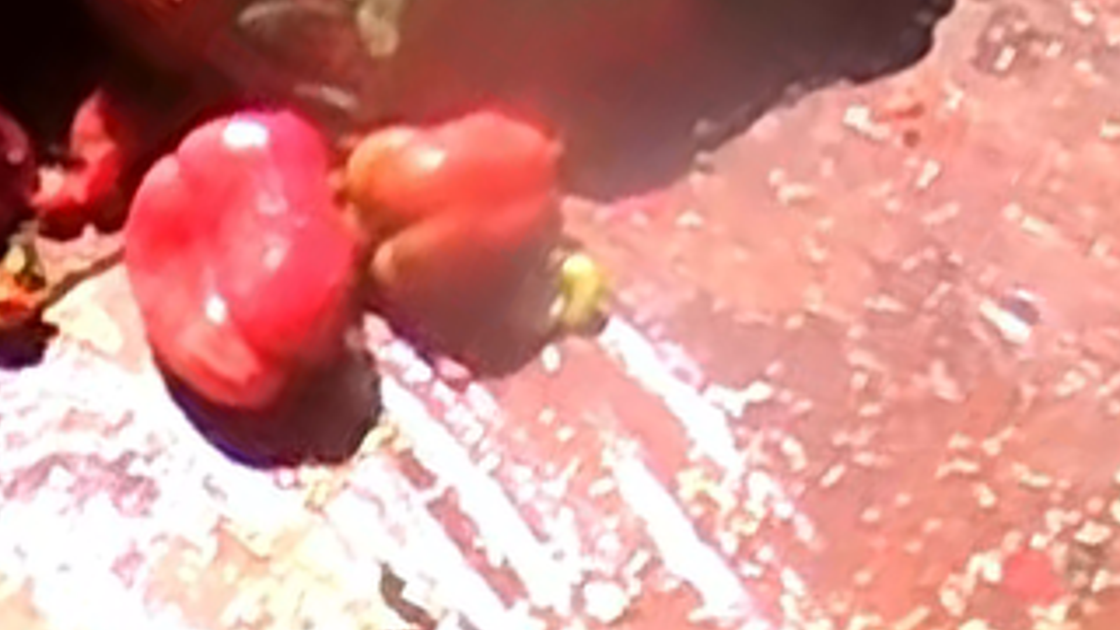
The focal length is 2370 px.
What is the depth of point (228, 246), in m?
0.989
